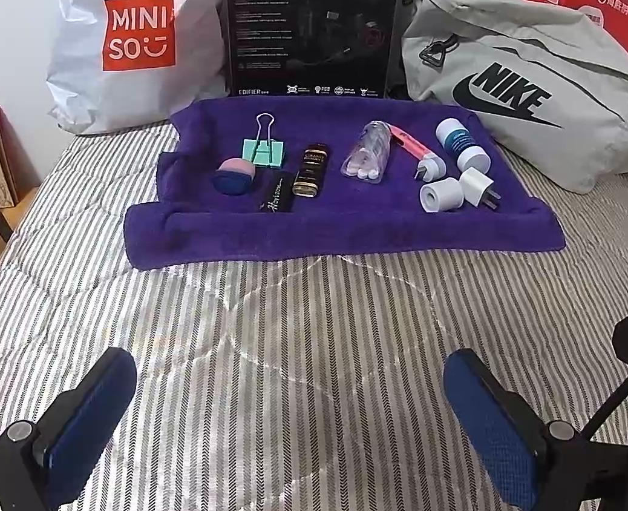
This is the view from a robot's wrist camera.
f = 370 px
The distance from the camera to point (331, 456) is 20 cm.
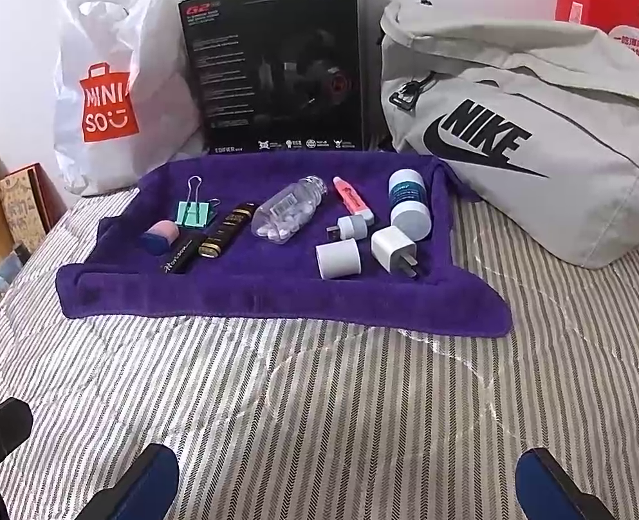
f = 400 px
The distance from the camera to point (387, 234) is 32 cm.
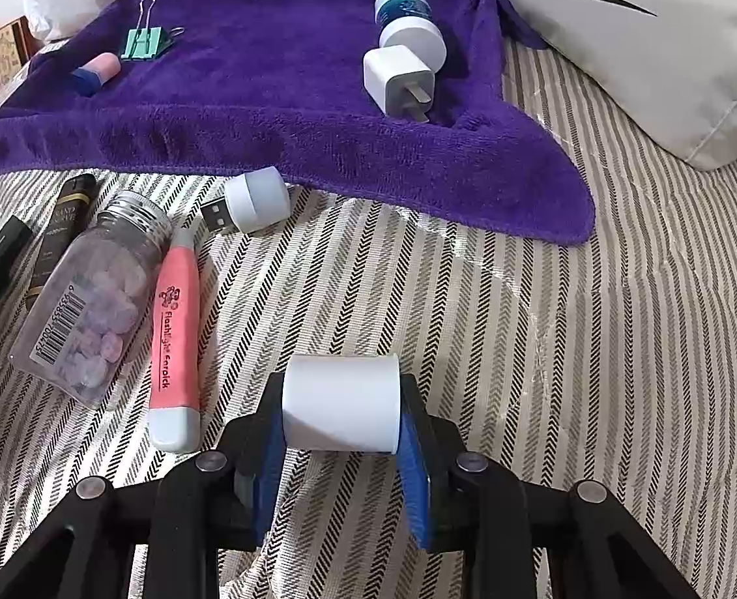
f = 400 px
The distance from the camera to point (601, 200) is 17 cm.
